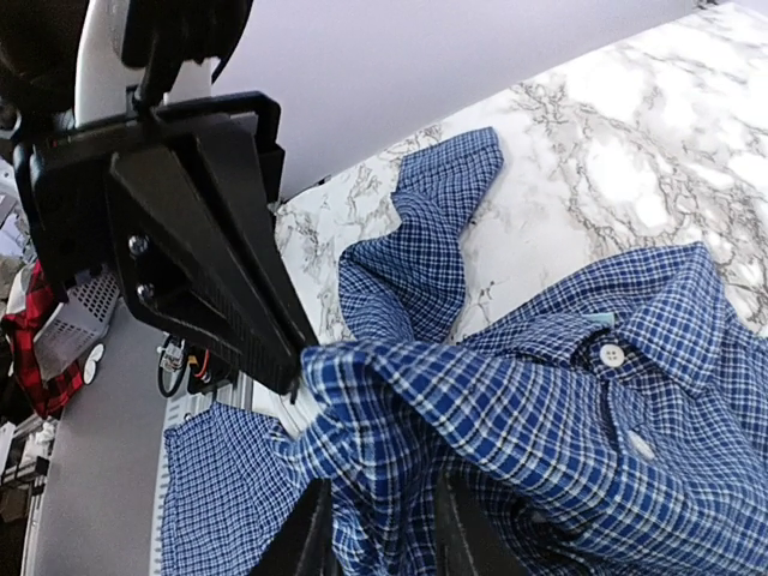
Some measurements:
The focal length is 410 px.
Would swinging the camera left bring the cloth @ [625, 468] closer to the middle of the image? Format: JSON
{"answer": "no"}

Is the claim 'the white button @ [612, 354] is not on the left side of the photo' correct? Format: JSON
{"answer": "yes"}

